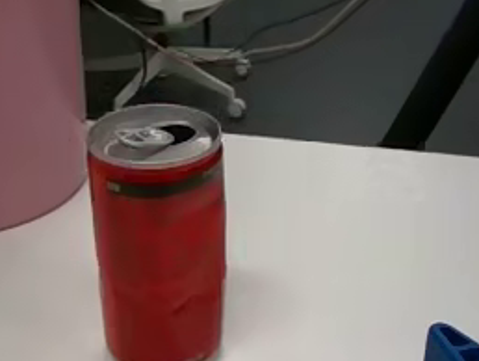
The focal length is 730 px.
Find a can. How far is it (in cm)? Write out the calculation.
Location: (158, 201)
Edge pixels: (97, 242), (223, 239)
Span in the image = sqrt((223 - 97)^2 + (242 - 239)^2) = 126 px
True span: about 4.9 cm
Distance from the camera = focal length * true span / span in the image = 730 * 4.9 / 126 = 28.4 cm
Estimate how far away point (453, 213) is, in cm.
40.6
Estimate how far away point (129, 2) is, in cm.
247.3
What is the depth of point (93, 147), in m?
0.272
